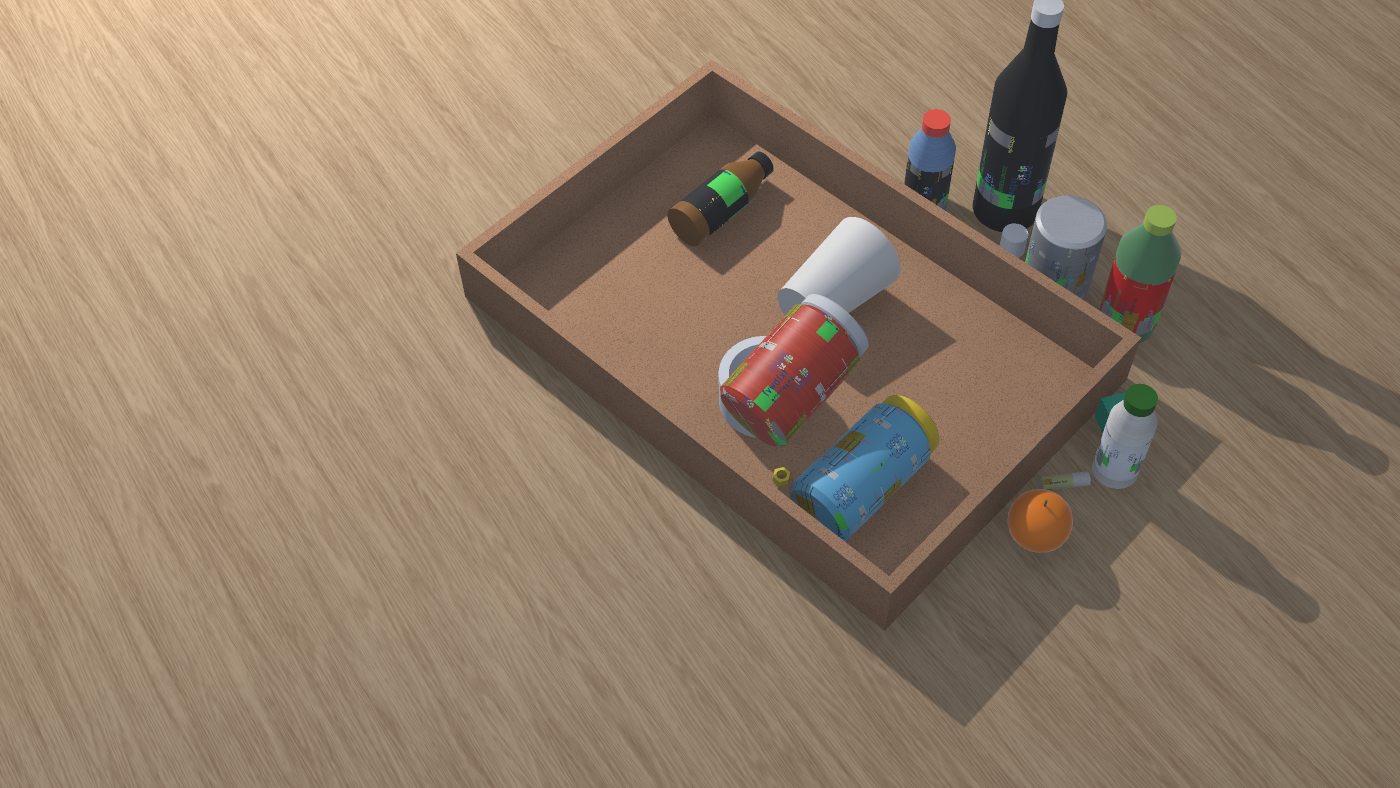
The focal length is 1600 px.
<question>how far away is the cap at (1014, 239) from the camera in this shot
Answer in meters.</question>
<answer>1.77 metres</answer>
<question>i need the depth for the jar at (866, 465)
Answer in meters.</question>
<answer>1.54 metres</answer>
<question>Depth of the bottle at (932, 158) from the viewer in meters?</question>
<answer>1.74 metres</answer>
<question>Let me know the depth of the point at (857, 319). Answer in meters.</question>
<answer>1.74 metres</answer>
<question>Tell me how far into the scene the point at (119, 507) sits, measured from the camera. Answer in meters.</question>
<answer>1.62 metres</answer>
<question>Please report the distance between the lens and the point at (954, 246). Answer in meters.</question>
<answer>1.74 metres</answer>
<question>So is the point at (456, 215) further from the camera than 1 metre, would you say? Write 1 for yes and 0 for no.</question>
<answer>1</answer>
